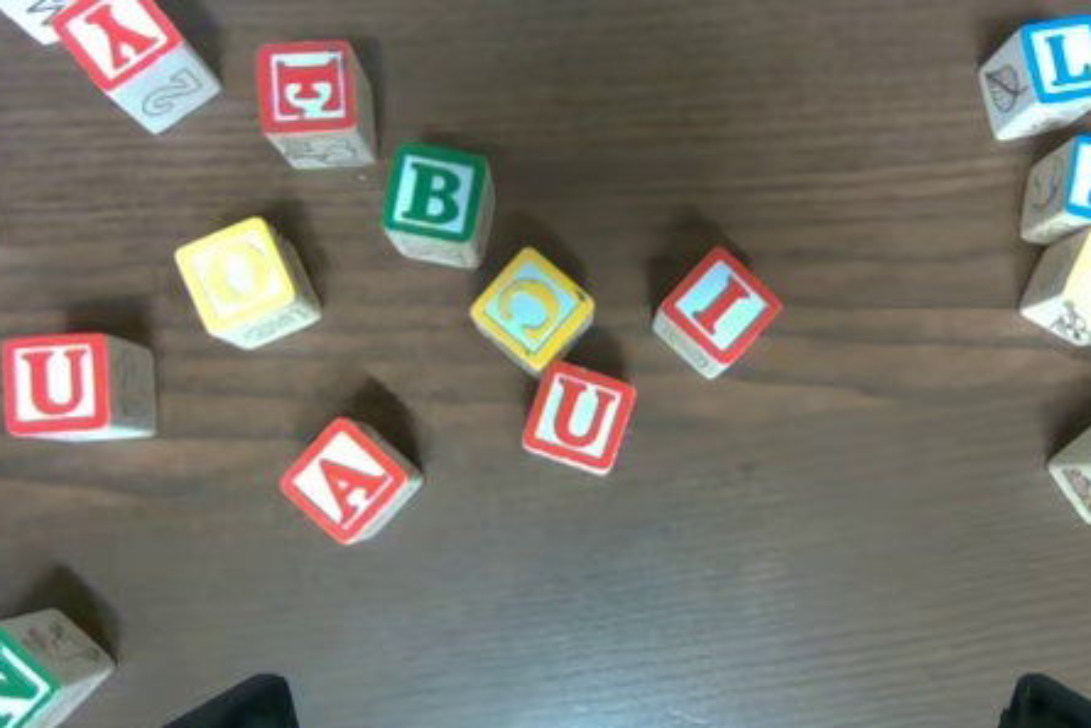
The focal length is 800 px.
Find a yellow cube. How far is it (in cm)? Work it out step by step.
Location: (533, 307)
Edge pixels: (495, 277), (571, 346)
Apparent span = sqrt((571 - 495)^2 + (346 - 277)^2) = 103 px
Real span ≈ 3.3 cm
Depth = focal length * real span / apparent span = 800 * 3.3 / 103 = 25.6 cm
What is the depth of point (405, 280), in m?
0.284
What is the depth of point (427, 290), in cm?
28.4
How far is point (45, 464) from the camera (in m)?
0.268
